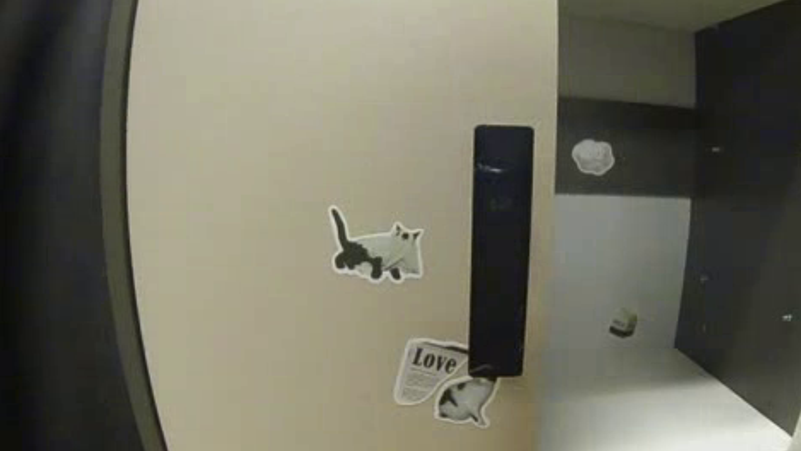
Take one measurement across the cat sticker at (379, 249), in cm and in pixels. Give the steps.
Physical size ≈ 5.0 cm
Edges: (335, 240), (420, 259)
Apparent size = sqrt((420 - 335)^2 + (259 - 240)^2) = 87 px
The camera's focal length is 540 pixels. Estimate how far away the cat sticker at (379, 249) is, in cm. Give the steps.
Depth = focal length * physical size / apparent size = 540 * 5.0 / 87 = 31.0 cm
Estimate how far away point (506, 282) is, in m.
0.273
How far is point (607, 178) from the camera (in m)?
0.605
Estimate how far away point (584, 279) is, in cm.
63.9
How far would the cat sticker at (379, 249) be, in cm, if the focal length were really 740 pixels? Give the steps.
Depth = focal length * physical size / apparent size = 740 * 5.0 / 87 = 42.5 cm
